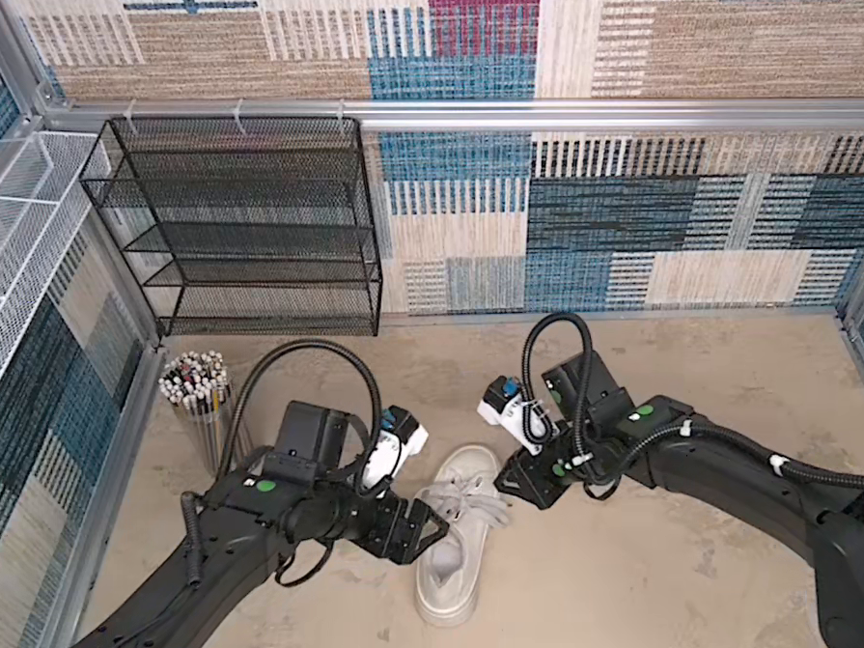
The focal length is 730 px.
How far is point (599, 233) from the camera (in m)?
1.147
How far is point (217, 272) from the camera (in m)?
1.179
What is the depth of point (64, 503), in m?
1.013
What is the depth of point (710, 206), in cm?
111.9
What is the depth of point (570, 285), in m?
1.228
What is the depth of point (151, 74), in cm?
92.3
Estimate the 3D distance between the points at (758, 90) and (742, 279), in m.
0.338
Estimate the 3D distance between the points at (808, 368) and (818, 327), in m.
0.106
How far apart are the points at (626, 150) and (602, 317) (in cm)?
31.2
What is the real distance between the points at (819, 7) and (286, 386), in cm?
88.1
